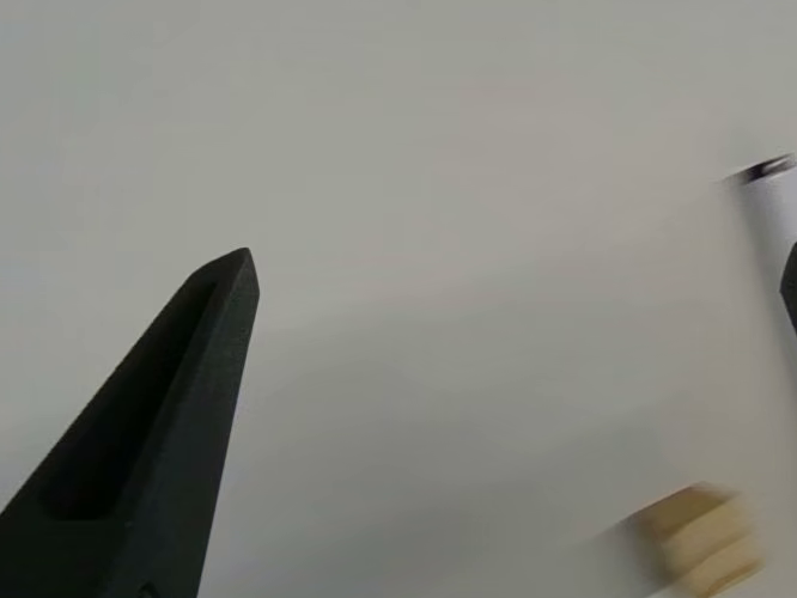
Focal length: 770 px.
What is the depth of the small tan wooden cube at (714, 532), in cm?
24.3
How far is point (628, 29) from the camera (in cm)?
27.2
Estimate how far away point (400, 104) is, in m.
0.252
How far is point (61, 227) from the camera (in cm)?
22.7
